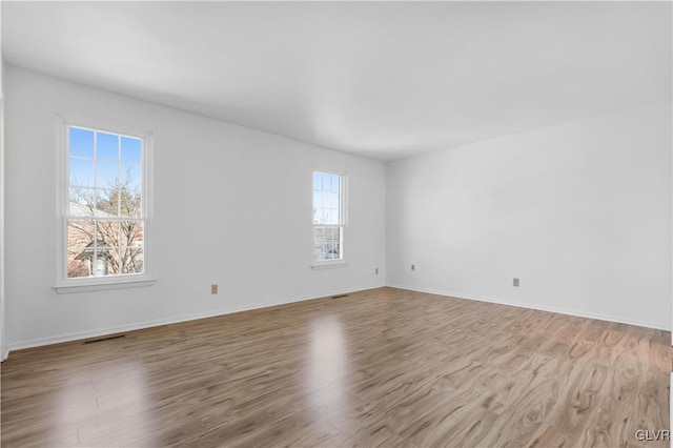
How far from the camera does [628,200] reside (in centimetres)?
384

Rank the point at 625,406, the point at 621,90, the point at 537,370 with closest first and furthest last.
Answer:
the point at 625,406
the point at 537,370
the point at 621,90

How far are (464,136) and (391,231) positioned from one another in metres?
2.33

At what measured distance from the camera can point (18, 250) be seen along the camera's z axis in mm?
2904

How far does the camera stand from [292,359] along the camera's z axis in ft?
8.89

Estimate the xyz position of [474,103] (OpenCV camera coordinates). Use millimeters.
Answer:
(1548, -1348, 3639)

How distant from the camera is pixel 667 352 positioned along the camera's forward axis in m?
2.88

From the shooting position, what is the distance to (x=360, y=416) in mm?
1856

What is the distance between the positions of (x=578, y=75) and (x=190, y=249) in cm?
444

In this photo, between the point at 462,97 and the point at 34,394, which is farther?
the point at 462,97

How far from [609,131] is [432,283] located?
3.25 m

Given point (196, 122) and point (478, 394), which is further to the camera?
point (196, 122)

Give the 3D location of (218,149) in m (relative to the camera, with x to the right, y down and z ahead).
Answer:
(-1.54, -0.96, 4.23)

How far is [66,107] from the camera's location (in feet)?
10.3

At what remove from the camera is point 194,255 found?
3.99m

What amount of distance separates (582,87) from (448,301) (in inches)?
127

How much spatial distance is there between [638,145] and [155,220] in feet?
18.5

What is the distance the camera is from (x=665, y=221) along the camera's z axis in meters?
3.62

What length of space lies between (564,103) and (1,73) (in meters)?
5.34

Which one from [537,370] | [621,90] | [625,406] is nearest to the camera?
[625,406]

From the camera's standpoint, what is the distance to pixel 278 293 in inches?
190

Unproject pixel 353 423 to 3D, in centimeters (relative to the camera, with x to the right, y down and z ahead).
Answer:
(10, 110, 180)
